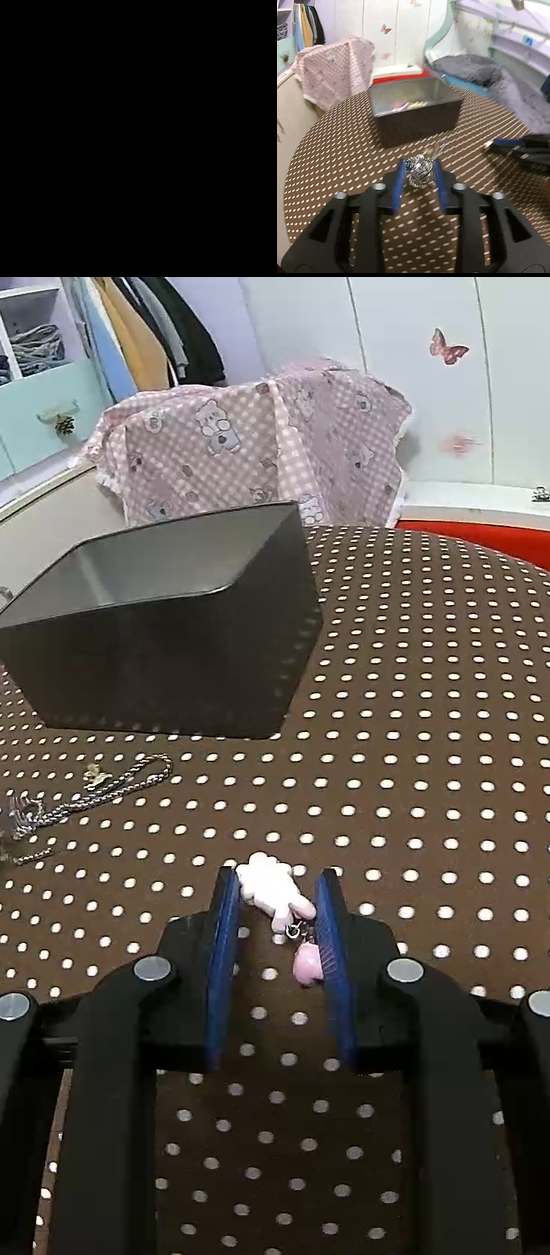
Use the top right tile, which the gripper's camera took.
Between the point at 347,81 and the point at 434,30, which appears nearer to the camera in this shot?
the point at 347,81

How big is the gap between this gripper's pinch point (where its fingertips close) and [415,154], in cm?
6.6

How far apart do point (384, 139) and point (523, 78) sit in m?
1.941

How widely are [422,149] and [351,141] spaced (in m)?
0.125

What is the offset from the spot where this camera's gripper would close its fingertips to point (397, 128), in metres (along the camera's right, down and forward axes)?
(-0.028, -0.039, 0.050)

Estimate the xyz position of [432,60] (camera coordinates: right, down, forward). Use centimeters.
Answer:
(21.5, -87.3, 130.5)

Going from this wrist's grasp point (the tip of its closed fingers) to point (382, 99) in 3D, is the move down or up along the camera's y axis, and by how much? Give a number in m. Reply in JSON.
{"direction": "up", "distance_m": 0.099}

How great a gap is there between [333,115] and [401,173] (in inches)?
9.93

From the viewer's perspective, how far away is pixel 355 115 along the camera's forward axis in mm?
262

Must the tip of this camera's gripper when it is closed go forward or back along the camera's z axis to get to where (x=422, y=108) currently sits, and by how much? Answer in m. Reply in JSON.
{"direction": "forward", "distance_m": 0.040}

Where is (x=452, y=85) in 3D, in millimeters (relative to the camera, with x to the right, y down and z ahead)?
(121, -156, 367)

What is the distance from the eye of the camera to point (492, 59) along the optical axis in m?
1.310

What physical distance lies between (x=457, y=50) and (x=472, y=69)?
0.710 metres

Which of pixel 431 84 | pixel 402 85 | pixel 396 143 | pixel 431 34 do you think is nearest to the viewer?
pixel 396 143

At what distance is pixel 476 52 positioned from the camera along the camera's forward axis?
1517 millimetres

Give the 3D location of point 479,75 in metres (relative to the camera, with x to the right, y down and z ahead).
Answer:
(0.595, -0.554, 0.975)

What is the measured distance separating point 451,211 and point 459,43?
6.462 feet

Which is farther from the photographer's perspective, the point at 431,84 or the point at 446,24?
the point at 446,24

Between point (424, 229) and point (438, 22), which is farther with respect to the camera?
point (438, 22)

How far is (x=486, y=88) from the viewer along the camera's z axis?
3.384ft

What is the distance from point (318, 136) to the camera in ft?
0.705

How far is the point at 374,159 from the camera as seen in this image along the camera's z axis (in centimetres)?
19.1

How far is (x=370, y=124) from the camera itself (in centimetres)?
24.2

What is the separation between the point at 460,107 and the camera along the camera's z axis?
19.9 cm

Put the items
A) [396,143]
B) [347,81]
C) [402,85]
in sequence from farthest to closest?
[347,81], [402,85], [396,143]

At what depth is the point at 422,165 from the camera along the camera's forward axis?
13.7cm

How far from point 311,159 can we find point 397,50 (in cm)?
158.9
